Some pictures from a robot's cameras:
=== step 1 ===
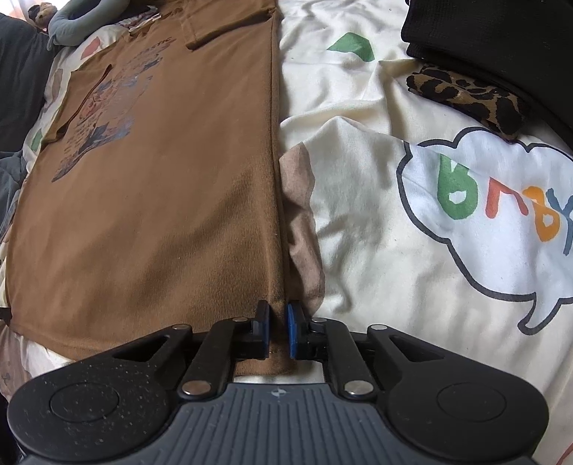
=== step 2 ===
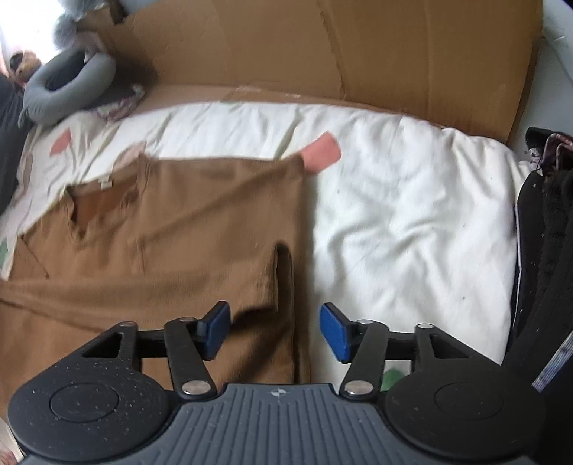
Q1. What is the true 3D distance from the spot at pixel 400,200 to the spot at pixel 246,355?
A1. Around 17.9 cm, point to point.

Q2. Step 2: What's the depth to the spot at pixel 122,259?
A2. Looks like 25.9 cm.

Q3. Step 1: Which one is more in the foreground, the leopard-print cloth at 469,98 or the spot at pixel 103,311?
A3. Closer: the leopard-print cloth at 469,98

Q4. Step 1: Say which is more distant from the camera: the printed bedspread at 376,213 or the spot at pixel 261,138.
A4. The spot at pixel 261,138, I'd say.

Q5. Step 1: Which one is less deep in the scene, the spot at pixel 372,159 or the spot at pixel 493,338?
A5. The spot at pixel 493,338 is closer.

